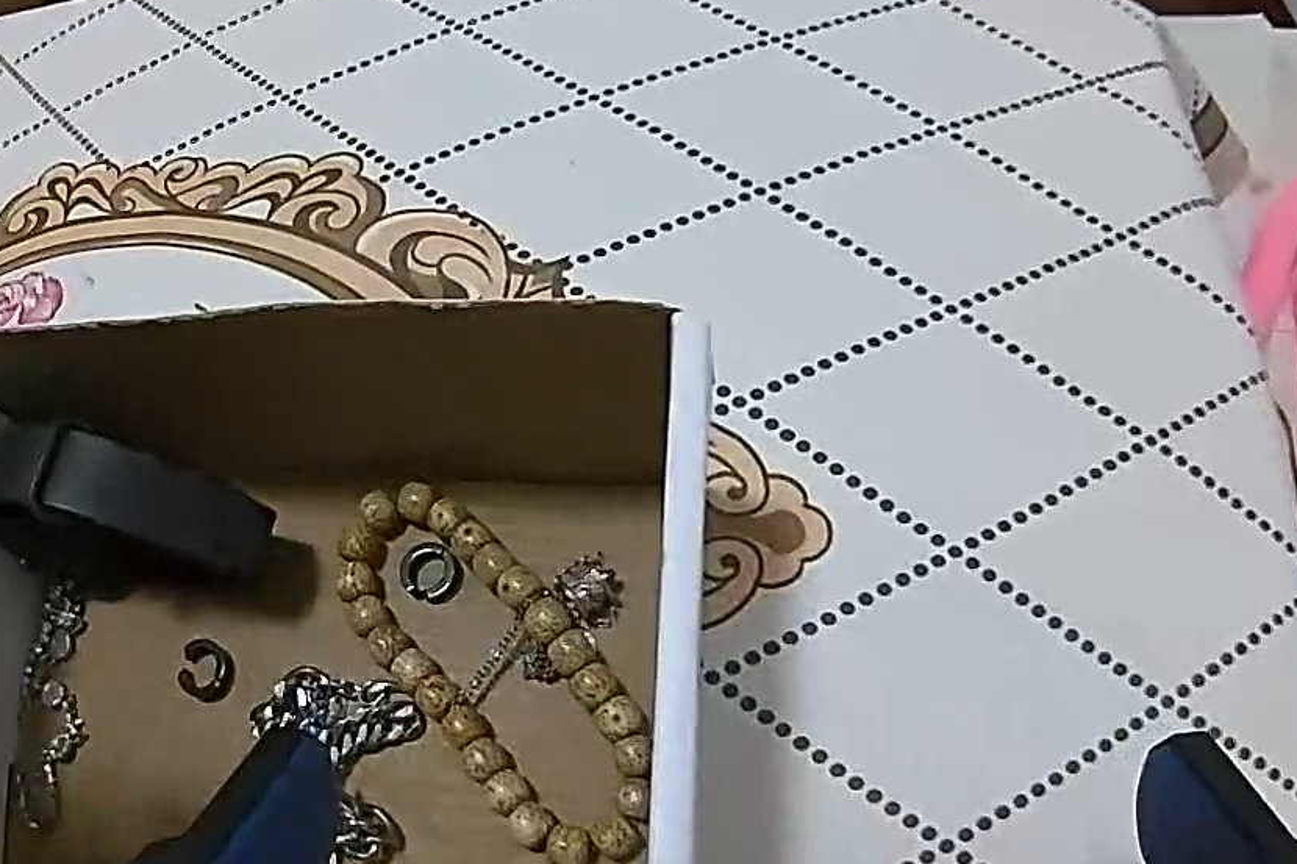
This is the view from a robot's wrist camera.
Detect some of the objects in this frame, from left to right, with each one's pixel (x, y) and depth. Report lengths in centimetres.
1. ring: [208, 674], 19.7 cm
2. ring: [430, 572], 21.0 cm

